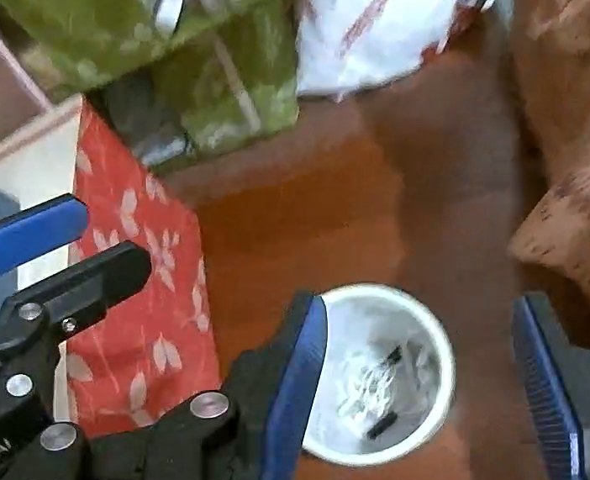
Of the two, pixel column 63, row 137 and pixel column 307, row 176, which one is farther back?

Pixel column 307, row 176.

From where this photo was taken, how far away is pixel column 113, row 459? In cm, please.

7.6 cm.

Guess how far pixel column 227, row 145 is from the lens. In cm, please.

92.0 cm.

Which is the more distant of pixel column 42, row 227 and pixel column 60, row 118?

Pixel column 60, row 118.

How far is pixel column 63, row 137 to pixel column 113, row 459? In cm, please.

60.8 cm.

